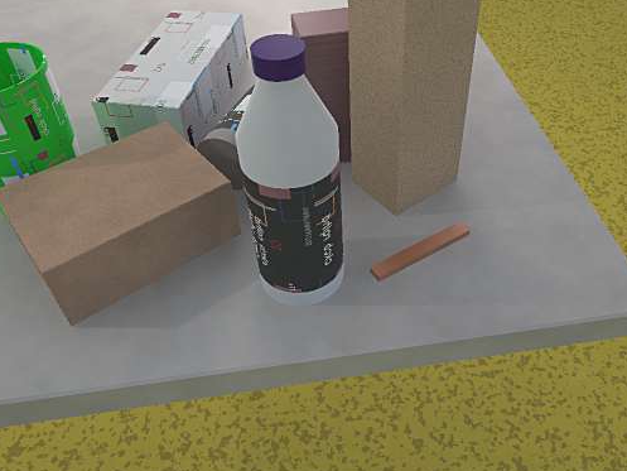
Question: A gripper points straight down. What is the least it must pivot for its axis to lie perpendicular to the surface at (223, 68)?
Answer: 90 deg.

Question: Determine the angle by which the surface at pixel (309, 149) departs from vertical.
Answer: 26 deg.

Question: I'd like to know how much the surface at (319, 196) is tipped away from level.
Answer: 90 deg.

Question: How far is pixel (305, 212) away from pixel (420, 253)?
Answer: 12.3 cm.

